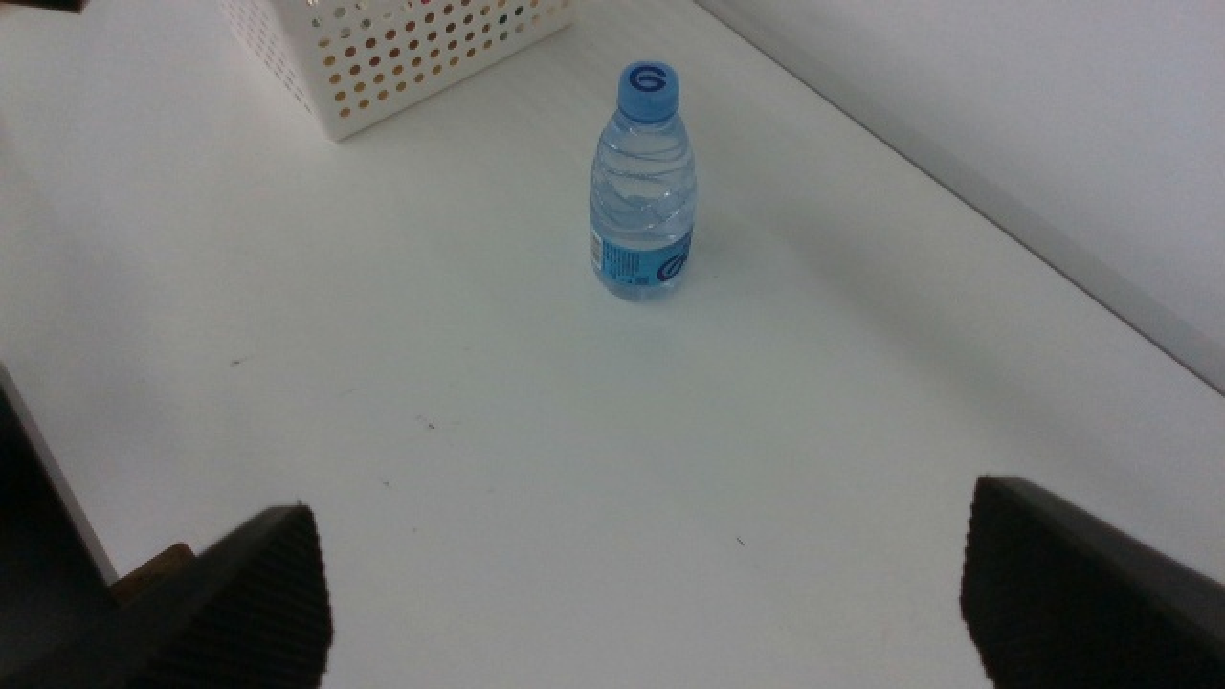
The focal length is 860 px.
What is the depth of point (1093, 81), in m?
0.56
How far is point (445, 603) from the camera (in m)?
0.46
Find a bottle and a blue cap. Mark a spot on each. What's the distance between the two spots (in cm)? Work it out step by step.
Bottle: at (644, 180), depth: about 49.0 cm
Blue cap: at (647, 92), depth: about 45.1 cm
Difference across the image: about 3.8 cm
Depth difference = 49.0 - 45.1 = 3.9 cm
Straight-line distance = sqrt(difference across the image^2 + depth difference^2) = sqrt(3.8^2 + 3.9^2) = 5.4 cm
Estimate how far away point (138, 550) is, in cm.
47.6
